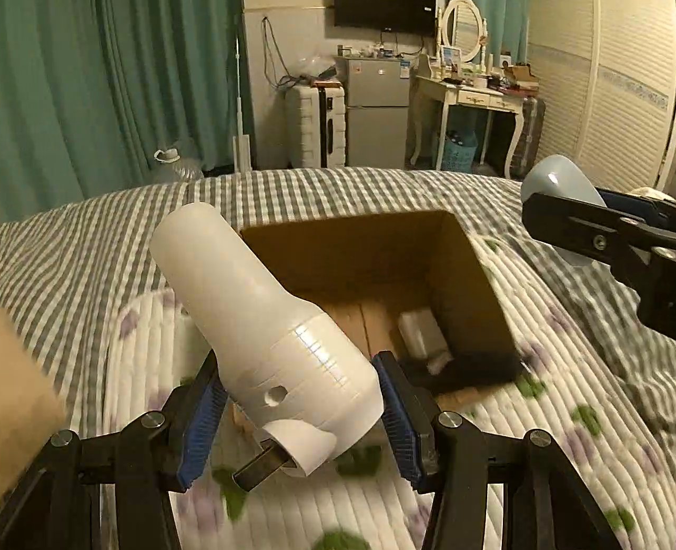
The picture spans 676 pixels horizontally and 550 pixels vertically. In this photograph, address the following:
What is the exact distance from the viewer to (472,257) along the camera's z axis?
0.26 meters

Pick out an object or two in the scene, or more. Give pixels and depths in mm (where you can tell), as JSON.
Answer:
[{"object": "open cardboard box", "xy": [365, 252], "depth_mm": 302}, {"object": "blue case", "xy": [557, 181]}]

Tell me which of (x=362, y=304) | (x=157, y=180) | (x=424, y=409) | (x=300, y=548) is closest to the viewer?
(x=424, y=409)

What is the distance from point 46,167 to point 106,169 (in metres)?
0.55

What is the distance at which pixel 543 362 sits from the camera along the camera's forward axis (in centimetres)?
28.4

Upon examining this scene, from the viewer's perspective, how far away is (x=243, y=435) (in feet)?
0.72

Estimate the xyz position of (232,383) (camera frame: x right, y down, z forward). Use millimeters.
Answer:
(-29, 30, 82)

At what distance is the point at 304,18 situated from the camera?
1.49 metres

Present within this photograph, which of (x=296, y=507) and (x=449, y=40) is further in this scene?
(x=449, y=40)

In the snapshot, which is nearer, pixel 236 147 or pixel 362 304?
pixel 362 304

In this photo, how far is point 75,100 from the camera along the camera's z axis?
36.88 inches

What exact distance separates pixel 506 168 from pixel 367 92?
1.14 metres

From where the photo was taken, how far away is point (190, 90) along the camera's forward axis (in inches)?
61.45

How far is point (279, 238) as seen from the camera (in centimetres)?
27.0

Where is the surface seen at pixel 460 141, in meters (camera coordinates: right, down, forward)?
(0.838, -0.880, 1.922)

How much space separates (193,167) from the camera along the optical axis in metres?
1.40

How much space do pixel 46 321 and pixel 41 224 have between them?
11.23 inches

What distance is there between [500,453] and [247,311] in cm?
7.7
